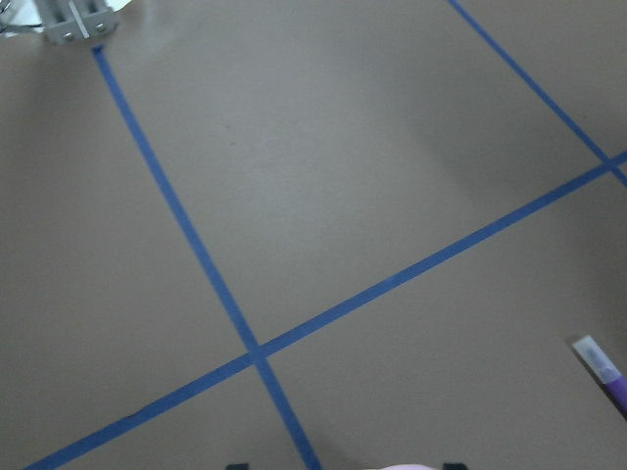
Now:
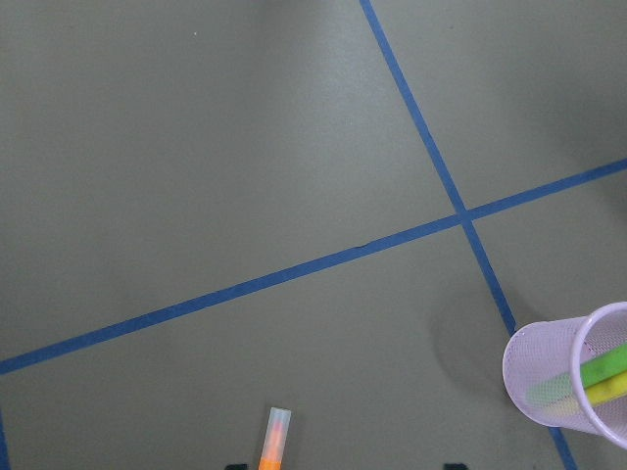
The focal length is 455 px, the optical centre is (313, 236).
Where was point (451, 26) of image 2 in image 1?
[235, 143]
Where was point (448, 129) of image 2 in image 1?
[235, 254]
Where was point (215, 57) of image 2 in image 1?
out of view
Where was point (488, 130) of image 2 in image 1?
[280, 248]
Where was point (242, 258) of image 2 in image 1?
out of view
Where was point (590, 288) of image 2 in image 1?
[412, 414]
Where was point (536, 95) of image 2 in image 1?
[331, 200]
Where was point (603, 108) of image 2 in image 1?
[406, 201]
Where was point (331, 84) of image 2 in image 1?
[100, 226]
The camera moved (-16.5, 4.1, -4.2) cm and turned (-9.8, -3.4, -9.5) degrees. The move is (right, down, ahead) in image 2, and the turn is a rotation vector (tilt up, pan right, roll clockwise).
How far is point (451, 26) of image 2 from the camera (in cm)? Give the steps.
Match in image 1: (235, 143)
Lens distortion: small
Corrected for the turn = (235, 143) rotated by (9.8, 3.4, 9.5) degrees = (283, 49)
Shift in x = 283 - 451 = -168 px
Pixels from centre = 283 - 313 = -30 px
Depth = (focal length * move right - pixels from centre * move ahead) / shift = (455 * (-16.5) - (-30) * (-4.2)) / (-168) = (-7507.5 - 126) / (-168) = -7633.5 / (-168) = 45.4 cm
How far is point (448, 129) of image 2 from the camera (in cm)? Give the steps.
Match in image 1: (235, 254)
Lens distortion: small
Corrected for the turn = (235, 254) rotated by (9.8, 3.4, 9.5) degrees = (266, 165)
Shift in x = 266 - 448 = -182 px
Pixels from centre = 266 - 313 = -47 px
Depth = (focal length * move right - pixels from centre * move ahead) / shift = (455 * (-16.5) - (-47) * (-4.2)) / (-182) = (-7507.5 - 197.4) / (-182) = -7704.9 / (-182) = 42.3 cm
